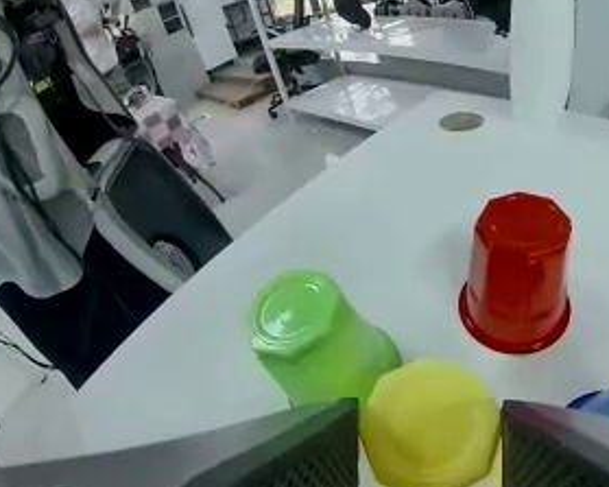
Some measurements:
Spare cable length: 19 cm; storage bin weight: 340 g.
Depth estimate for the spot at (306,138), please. Depth: 2.465 meters.
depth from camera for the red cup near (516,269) It's 0.133 meters away.
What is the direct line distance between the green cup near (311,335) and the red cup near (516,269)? 0.100 meters
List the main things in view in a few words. plastic cups, white table, chair, shelves
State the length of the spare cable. 19 cm
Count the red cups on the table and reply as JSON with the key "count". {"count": 1}
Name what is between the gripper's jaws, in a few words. a yellow cup
